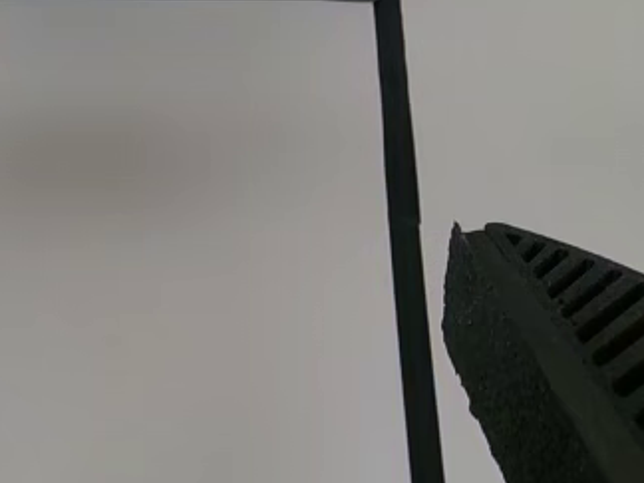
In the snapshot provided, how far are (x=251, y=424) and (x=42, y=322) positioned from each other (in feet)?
0.427

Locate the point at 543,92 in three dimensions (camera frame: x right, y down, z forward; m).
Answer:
(0.144, -0.098, 0.524)

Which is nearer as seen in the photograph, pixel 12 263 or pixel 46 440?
pixel 46 440

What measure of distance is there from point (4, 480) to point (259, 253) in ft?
0.608

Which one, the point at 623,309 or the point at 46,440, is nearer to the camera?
the point at 623,309

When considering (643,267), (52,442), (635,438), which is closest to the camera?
(635,438)

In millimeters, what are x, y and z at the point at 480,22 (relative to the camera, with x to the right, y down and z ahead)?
(107, -150, 540)

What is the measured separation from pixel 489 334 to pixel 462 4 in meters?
0.481

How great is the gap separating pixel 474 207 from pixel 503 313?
15.67 inches

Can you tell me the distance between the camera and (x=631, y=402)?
82mm

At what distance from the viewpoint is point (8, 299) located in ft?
1.421

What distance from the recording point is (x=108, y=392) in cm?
42.2

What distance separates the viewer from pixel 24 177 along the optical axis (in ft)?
1.513

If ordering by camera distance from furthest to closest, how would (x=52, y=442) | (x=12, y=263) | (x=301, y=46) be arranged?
1. (x=301, y=46)
2. (x=12, y=263)
3. (x=52, y=442)

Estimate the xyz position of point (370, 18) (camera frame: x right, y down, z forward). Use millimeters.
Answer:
(33, -152, 532)

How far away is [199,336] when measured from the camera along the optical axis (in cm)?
43.9

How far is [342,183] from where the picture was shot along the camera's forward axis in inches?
19.07

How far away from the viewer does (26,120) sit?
0.475m

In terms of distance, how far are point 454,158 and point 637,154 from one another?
117 mm

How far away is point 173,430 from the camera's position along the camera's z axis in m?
0.419

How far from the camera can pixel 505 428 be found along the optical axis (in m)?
0.098

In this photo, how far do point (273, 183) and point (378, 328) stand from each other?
0.354 feet

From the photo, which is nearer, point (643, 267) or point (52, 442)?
point (52, 442)
